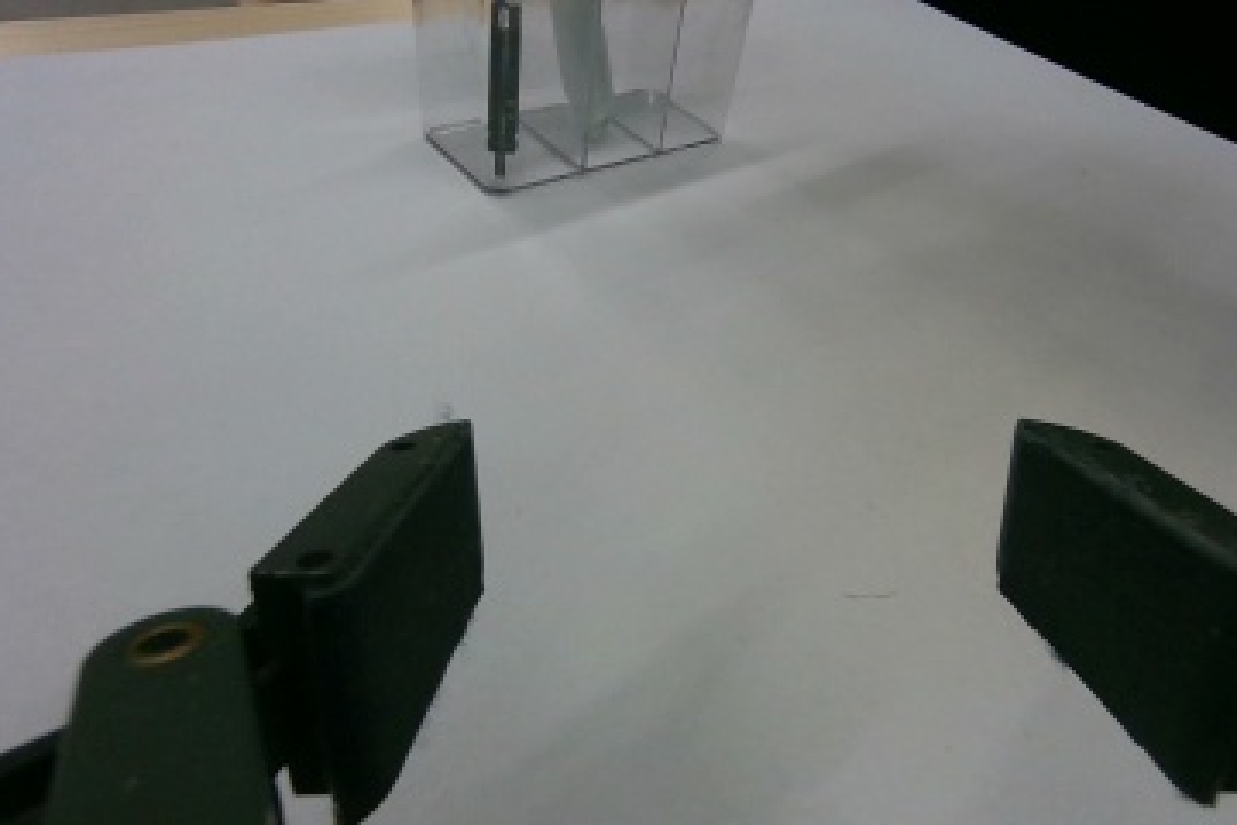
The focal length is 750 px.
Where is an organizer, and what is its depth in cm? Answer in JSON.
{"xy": [469, 152], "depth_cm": 28.9}
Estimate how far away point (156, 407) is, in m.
0.19
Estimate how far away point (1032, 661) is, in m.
0.18
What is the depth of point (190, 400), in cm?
19.2
